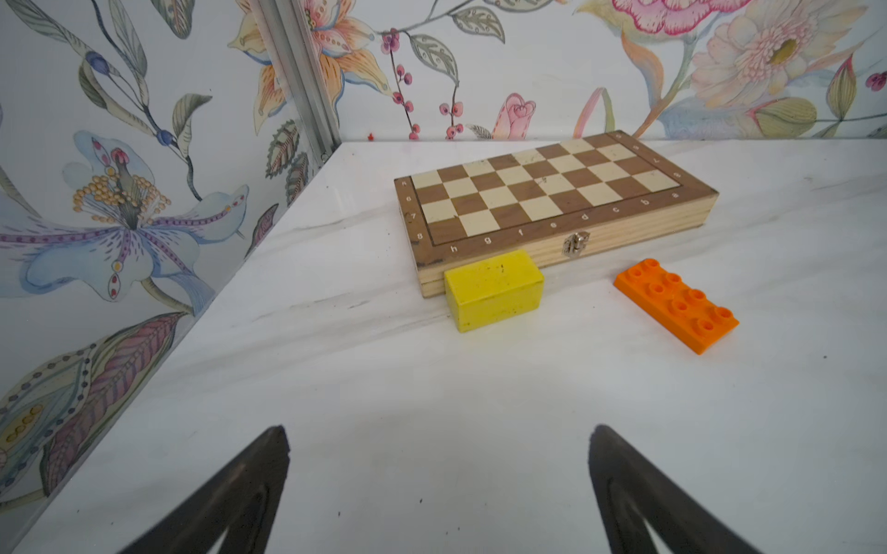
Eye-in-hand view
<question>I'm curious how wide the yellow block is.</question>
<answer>1.6 inches</answer>
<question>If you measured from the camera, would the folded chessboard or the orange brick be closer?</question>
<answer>The orange brick</answer>
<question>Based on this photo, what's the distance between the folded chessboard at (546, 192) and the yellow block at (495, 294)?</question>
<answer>4.4 inches</answer>
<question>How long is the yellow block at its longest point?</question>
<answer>2.5 inches</answer>
